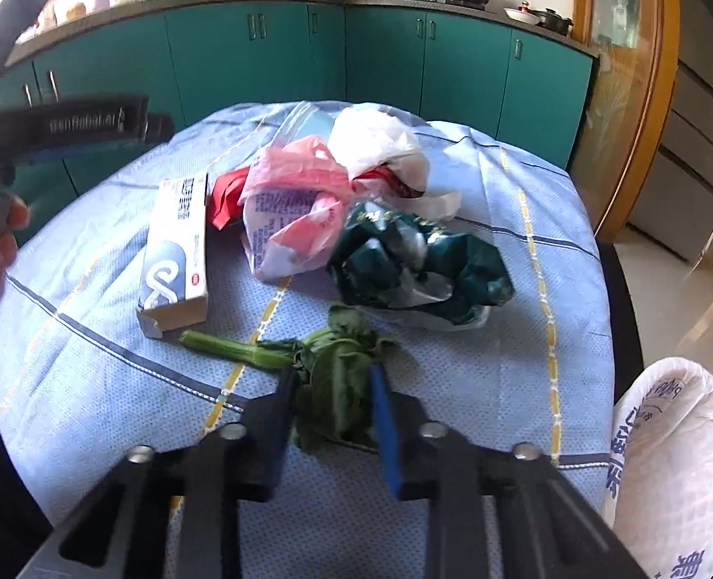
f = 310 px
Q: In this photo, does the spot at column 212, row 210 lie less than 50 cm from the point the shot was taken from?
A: yes
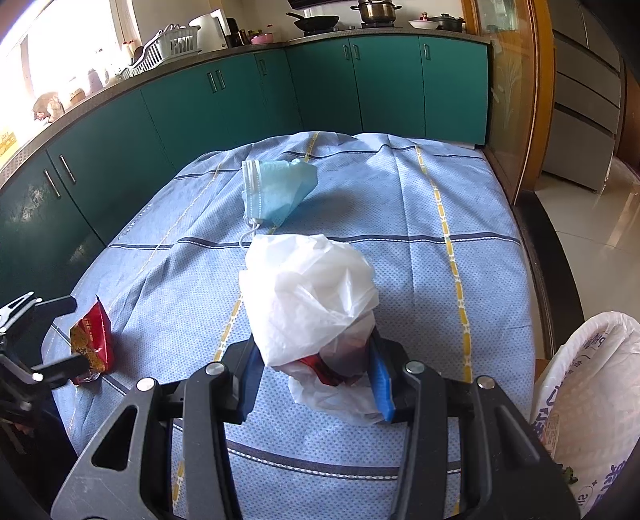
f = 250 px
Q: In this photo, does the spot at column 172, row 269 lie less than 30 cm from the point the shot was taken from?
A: yes
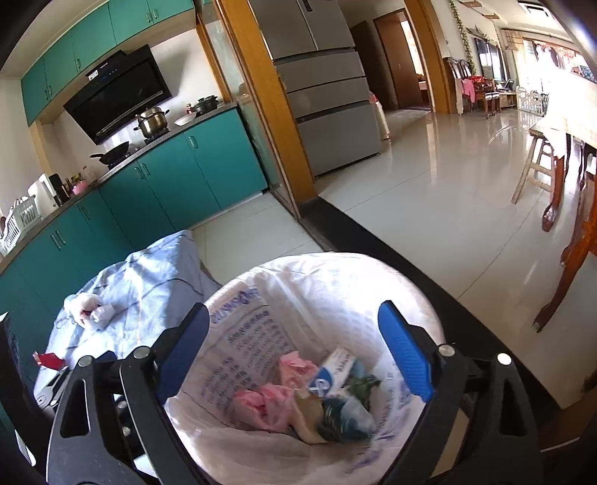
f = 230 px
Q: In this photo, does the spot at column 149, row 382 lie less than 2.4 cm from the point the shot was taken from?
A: no
